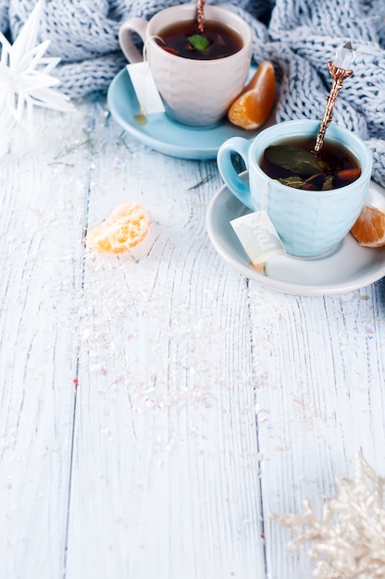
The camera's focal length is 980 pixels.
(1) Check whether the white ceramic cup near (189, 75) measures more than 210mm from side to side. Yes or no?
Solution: no
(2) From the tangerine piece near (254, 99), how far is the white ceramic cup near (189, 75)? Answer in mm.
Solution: 61
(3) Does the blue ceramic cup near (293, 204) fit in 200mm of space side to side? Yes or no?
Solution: yes
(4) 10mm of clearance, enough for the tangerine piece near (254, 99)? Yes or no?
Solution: no
